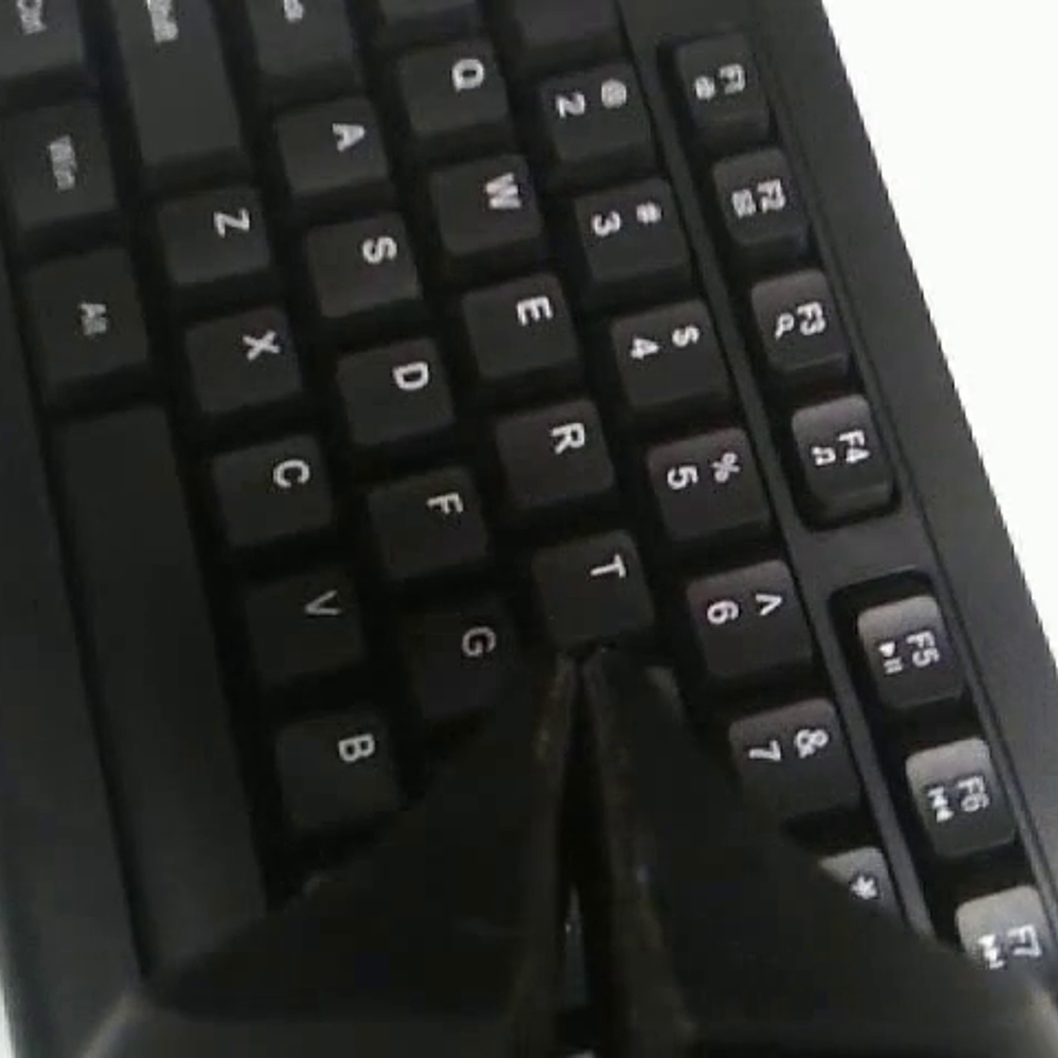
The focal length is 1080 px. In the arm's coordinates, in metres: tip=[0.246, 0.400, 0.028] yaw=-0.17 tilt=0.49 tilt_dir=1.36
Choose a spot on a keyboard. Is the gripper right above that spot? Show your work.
Keyboard: pixel (378, 351)
Spot straight below the gripper: (570, 766)
Gap right in the image ~ -0.027 m
Gap up in the image ~ 0.055 m
Image right, in the arm's axes = (cos(yaw), sin(yaw)) = (cos(-0.17), sin(-0.17)) = (0.986, -0.169)
Image up, in the arm's axes = (-sin(yaw), cos(yaw)) = (0.169, 0.986)
Move = gap right * image right + gap up * image up = -0.027 * (0.986, -0.169) + 0.055 * (0.169, 0.986) = (-0.017, 0.059) m
New position = tip + move = (0.246, 0.400) + (-0.017, 0.059) = (0.229, 0.459) m
Length of the move = sqrt((-0.017)**2 + 0.059**2) = 0.061 m
Lined up (within 0.02 m)? 0.061 >= 0.02, so no
